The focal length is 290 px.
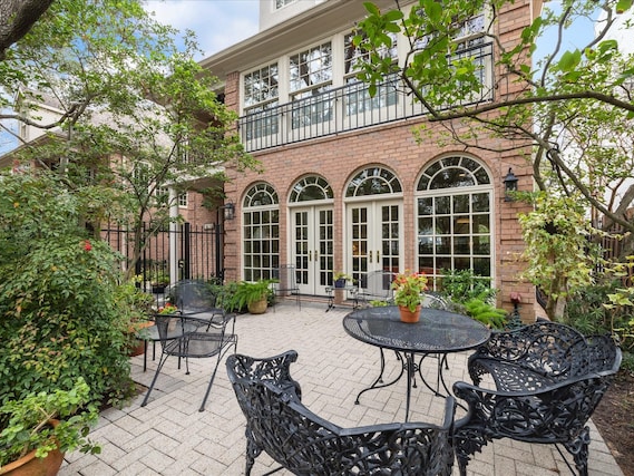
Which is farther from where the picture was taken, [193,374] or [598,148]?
[598,148]

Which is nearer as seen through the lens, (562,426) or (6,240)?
(562,426)

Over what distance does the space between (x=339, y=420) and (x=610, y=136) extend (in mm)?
6330

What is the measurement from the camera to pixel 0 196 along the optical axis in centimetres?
227

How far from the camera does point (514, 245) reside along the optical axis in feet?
15.8

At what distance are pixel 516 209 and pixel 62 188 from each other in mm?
6078

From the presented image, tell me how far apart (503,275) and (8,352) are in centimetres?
602

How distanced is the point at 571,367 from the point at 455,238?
11.7ft

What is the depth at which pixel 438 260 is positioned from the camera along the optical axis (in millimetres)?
5539

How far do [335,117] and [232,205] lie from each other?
143 inches

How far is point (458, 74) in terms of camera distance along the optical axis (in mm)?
2090

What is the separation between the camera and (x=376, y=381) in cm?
285

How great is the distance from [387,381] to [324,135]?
5369mm

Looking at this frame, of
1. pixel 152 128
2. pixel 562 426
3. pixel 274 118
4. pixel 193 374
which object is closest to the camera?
pixel 562 426

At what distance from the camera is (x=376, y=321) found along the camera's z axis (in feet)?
9.18

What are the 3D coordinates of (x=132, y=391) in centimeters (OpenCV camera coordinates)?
(-178, 148, 286)

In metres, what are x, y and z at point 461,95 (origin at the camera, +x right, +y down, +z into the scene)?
(1.26, -1.24, 2.48)

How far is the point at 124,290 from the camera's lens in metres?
3.04

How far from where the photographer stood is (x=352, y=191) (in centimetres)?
648

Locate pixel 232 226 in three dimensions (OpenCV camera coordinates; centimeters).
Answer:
(-234, -31, 816)

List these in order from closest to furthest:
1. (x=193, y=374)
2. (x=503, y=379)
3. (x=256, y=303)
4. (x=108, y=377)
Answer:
(x=503, y=379), (x=108, y=377), (x=193, y=374), (x=256, y=303)

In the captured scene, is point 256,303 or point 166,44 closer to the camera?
point 166,44

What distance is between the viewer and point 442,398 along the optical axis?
2751mm
